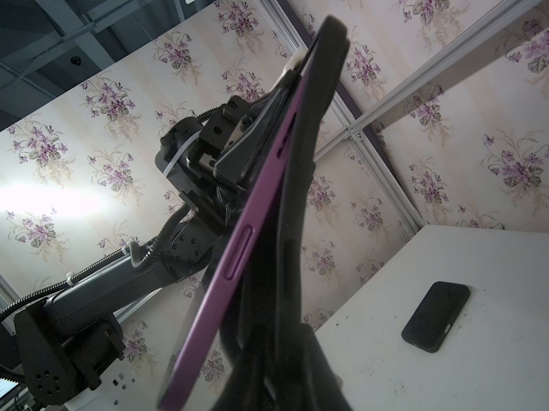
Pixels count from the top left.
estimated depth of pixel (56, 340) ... 12 inches
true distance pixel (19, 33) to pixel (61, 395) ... 110 inches
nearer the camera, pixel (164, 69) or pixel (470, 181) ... pixel (470, 181)
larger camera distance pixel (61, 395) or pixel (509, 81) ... pixel (509, 81)
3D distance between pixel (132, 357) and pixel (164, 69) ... 31 inches
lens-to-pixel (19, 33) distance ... 73 inches
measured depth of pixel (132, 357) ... 26 inches
